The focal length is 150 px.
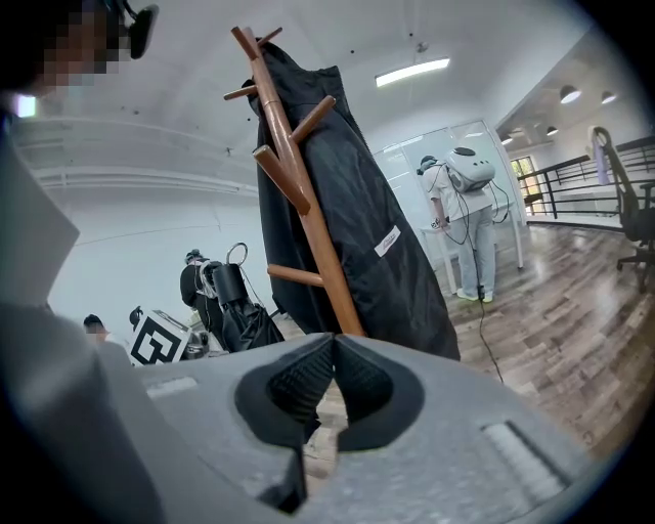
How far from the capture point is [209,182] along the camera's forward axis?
7.448 feet

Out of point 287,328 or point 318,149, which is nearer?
point 318,149

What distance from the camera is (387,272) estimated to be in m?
0.199

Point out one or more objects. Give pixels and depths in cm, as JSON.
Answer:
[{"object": "wooden pegged coat stand", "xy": [306, 220], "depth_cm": 21.1}]

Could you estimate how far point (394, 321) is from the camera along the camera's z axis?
20.5 centimetres

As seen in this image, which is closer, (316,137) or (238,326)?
(238,326)

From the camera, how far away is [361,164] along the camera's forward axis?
214mm

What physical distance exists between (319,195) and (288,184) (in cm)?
5.6

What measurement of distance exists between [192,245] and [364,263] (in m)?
3.108

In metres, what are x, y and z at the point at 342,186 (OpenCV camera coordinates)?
(0.019, -0.101, 0.204)

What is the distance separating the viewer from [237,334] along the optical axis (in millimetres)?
163

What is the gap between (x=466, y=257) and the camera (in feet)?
3.744

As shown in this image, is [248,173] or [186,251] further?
[248,173]

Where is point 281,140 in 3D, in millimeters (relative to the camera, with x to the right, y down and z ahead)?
(-73, -183, 200)

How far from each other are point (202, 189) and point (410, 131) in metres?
4.255

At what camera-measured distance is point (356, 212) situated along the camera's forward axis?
0.202m

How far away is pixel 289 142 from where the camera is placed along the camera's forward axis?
20.0 centimetres

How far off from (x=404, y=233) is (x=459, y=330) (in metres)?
1.392
